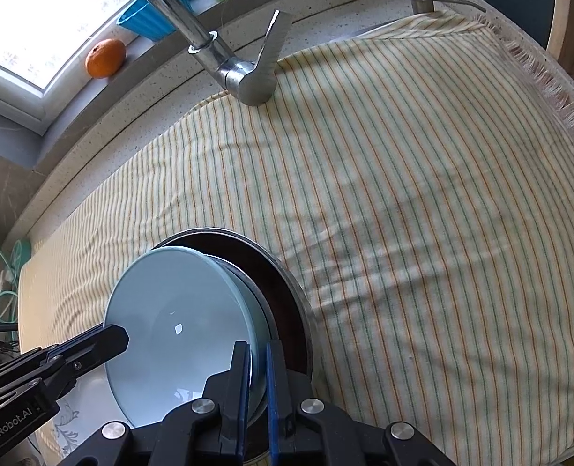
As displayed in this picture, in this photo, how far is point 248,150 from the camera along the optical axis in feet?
0.86

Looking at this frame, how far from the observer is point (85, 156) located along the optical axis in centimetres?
44.7

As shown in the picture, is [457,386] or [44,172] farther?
[44,172]

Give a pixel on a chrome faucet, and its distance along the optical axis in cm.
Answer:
(236, 71), 24.7 cm

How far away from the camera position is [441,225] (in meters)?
0.19

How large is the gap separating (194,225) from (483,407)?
0.925 feet

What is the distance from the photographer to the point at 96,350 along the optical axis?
0.13 metres

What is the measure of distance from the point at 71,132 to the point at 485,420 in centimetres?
67.1

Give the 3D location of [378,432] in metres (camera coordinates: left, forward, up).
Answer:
(-0.028, 0.065, -0.055)

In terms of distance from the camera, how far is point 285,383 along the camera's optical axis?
0.09 metres

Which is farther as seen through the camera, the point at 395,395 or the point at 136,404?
the point at 395,395

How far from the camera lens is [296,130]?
25.1 cm

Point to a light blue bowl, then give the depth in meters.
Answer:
(180, 314), 0.153 meters

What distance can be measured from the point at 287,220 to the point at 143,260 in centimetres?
11.5

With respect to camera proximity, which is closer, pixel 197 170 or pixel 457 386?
pixel 457 386

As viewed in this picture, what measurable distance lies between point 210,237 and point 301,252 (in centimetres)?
7.5

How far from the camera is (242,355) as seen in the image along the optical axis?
101 millimetres

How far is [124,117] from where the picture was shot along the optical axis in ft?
1.38

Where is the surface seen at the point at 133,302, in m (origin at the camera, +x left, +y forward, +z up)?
(0.092, 0.154, -0.040)
